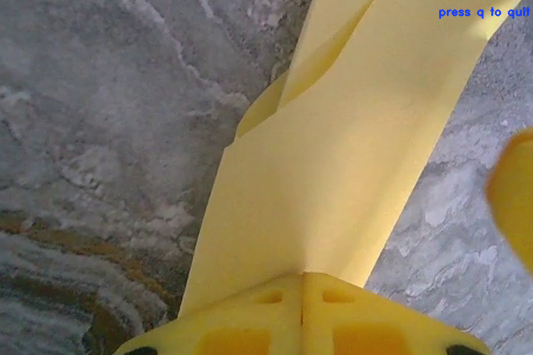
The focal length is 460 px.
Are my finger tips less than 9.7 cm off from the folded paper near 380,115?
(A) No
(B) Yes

(B)

